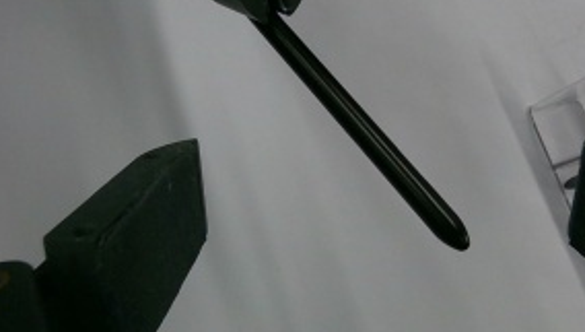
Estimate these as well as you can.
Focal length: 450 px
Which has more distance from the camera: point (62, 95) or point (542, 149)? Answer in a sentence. Point (542, 149) is deeper.
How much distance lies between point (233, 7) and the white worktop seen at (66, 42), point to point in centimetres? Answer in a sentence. They're about 11.4 cm apart.
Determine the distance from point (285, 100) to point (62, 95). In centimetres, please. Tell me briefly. roughly 9.7 cm
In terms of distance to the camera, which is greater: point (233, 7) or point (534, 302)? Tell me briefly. Point (534, 302), by depth.
